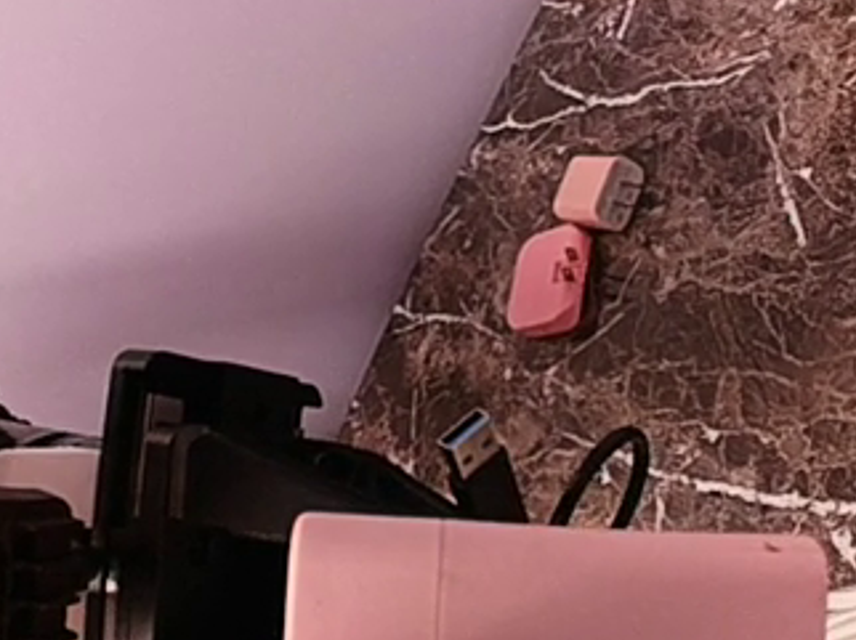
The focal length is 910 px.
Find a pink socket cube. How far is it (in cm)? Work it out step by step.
Position in the image: (602, 187)
Opposite edges: (564, 180), (637, 204)
Size in the image = √((637 − 564)² + (204 − 180)²) = 77 px
Physical size ≈ 4.7 cm
Distance = focal length × physical size ÷ size in the image = 910 × 4.7 ÷ 77 = 55.5 cm
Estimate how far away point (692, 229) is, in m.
0.494
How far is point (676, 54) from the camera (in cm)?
56.6
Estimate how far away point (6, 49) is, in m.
0.563
